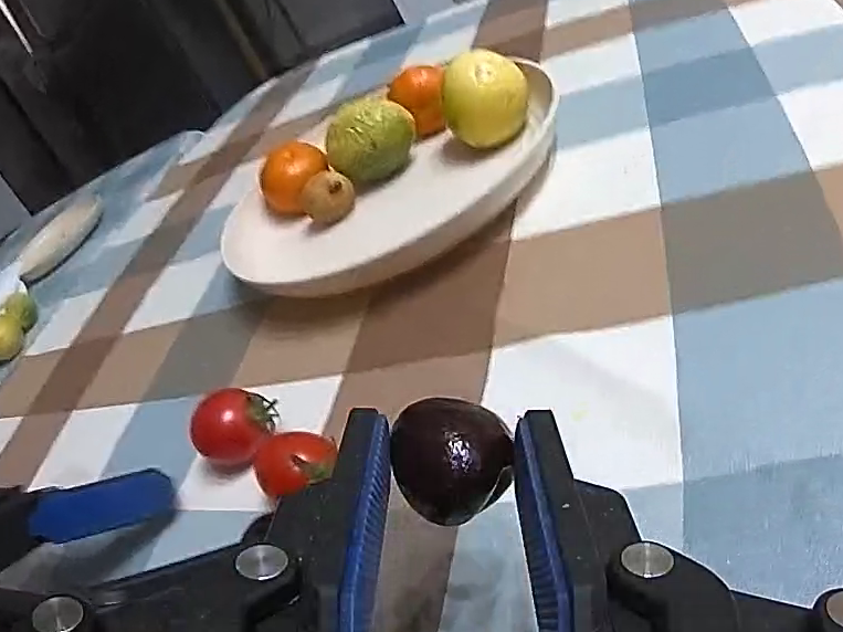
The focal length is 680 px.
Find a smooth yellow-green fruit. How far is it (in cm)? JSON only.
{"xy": [481, 84], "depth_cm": 33.1}
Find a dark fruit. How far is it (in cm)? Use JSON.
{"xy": [450, 449], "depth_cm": 12.2}
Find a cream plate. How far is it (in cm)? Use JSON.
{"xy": [58, 239], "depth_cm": 94.1}
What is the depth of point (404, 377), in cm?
25.4
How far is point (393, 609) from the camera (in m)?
0.176
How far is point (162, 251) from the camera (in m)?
0.472
